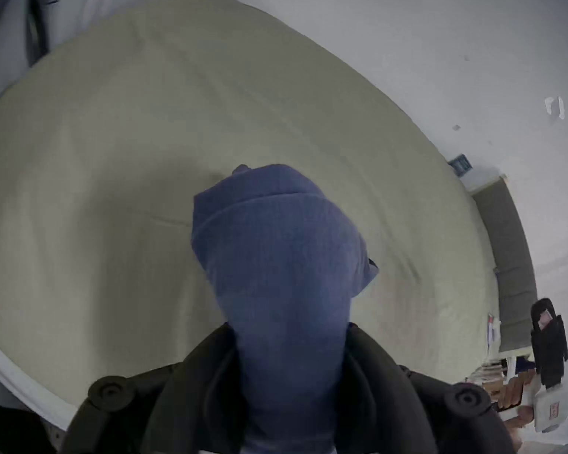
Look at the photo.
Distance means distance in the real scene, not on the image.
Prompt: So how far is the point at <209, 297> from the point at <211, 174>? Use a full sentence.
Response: The actual distance between the point at <209, 297> and the point at <211, 174> is close to 14 centimeters.

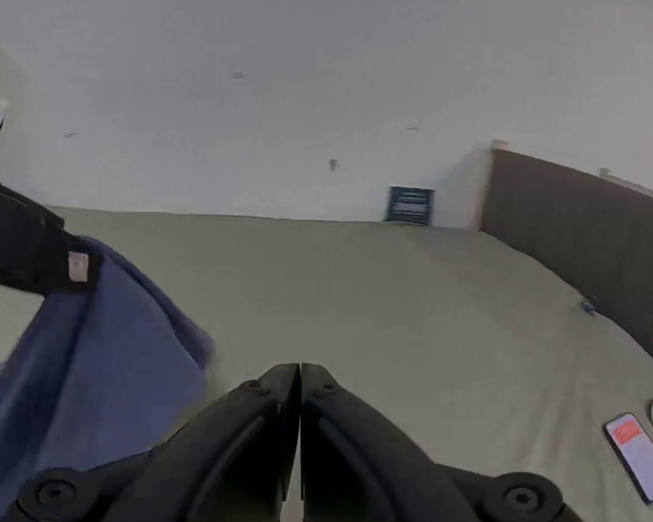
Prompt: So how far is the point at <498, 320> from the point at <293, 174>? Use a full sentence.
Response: The actual distance between the point at <498, 320> and the point at <293, 174> is close to 77 centimeters.

